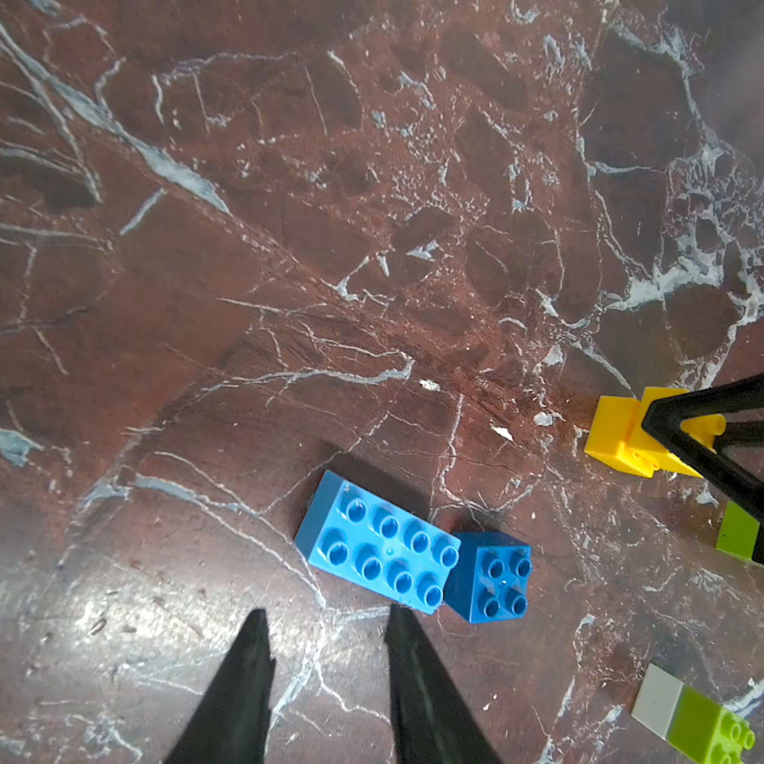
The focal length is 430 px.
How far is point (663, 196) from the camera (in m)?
0.256
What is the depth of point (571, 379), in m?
0.233
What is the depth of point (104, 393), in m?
0.149
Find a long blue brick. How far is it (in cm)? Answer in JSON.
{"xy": [361, 539], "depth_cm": 16.7}
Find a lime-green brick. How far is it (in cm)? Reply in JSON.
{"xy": [711, 734], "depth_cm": 23.0}
